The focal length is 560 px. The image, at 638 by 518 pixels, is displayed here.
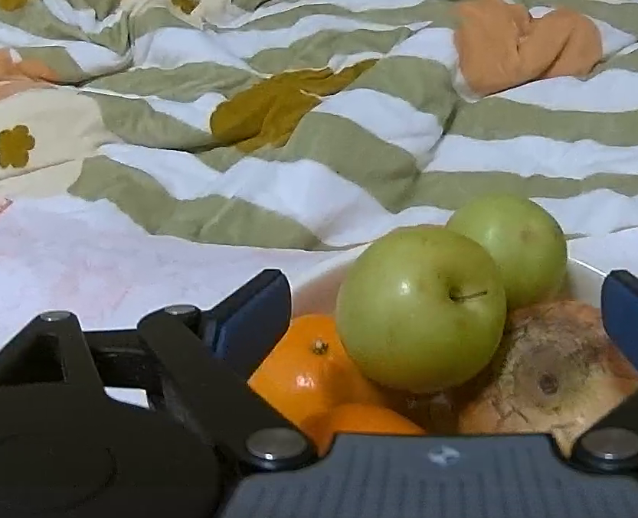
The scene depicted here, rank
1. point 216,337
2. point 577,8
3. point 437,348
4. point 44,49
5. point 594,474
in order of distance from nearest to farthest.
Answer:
point 594,474 < point 216,337 < point 437,348 < point 577,8 < point 44,49

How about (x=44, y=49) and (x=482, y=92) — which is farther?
(x=44, y=49)

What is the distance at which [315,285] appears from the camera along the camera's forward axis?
25.3 centimetres

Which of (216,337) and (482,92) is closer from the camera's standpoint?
(216,337)

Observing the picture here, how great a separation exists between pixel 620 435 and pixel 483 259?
122mm

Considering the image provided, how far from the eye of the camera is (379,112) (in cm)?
61.9

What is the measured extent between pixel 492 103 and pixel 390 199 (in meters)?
0.213

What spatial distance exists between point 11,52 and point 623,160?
0.962 meters

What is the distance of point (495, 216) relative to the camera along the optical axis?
208 mm

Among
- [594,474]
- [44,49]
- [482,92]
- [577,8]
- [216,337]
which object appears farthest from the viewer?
[44,49]

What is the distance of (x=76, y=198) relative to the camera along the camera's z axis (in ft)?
2.184

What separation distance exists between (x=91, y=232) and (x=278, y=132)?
0.328 meters

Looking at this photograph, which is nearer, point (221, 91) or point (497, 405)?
point (497, 405)

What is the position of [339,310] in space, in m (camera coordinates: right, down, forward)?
(0.007, 0.017, 0.191)

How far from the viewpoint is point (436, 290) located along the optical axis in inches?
6.63

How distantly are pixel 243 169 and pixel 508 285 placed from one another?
1.460ft

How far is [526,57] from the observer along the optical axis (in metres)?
0.685

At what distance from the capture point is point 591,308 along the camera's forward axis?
0.596ft

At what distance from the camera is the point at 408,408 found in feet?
0.632

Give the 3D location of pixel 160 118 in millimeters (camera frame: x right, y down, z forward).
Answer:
(-212, -174, 716)

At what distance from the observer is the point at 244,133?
27.02 inches

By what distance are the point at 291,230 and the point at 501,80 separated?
35.7 cm

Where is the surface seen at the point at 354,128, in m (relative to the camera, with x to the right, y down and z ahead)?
(0.036, -0.138, 0.596)
